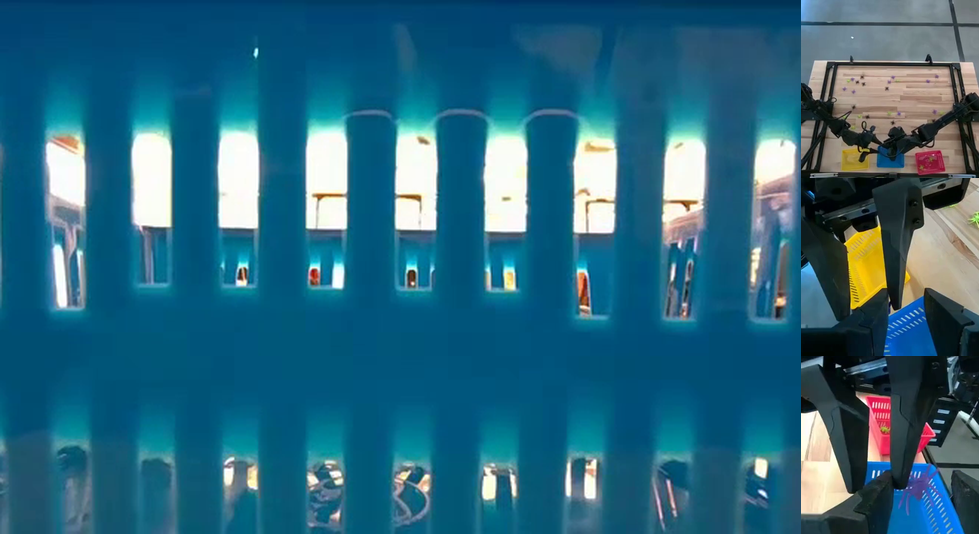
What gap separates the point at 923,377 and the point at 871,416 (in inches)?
11.08

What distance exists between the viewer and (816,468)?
0.304m

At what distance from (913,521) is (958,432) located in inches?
89.37

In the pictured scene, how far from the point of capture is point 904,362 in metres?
0.096

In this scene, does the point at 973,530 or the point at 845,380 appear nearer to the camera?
the point at 973,530

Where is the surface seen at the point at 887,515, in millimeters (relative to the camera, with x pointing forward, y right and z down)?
(85, -1, 33)

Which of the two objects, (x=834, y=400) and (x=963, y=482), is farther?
(x=834, y=400)

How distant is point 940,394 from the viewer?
0.421 feet

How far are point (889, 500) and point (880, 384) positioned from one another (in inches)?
3.81

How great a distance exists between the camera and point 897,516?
10.18 inches

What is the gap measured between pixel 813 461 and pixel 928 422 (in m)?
0.453

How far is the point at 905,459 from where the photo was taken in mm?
100

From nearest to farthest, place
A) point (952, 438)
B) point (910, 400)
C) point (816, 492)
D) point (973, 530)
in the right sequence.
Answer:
point (973, 530) → point (910, 400) → point (816, 492) → point (952, 438)

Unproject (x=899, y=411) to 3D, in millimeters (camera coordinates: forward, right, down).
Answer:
(100, 6, -18)

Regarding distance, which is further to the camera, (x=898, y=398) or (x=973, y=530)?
(x=898, y=398)

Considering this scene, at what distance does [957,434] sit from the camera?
228.1 cm

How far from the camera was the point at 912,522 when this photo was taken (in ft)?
0.837

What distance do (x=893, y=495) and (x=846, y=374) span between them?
0.296 ft

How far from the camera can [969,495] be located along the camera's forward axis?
76 mm

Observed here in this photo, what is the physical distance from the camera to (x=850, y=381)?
13.7 cm

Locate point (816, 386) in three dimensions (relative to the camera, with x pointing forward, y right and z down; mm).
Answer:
(113, -44, -35)

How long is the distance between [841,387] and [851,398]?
0.011 metres

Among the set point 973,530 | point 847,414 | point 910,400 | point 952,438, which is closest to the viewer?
point 973,530
